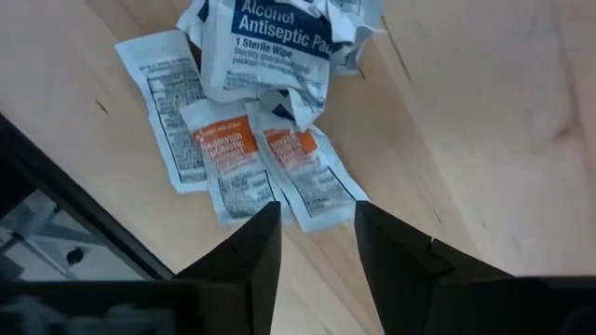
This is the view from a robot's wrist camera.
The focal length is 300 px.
> Find: distance between gripper tips and the alcohol wipe packet at pixel (271, 42). A rough figure will do.
6 cm.
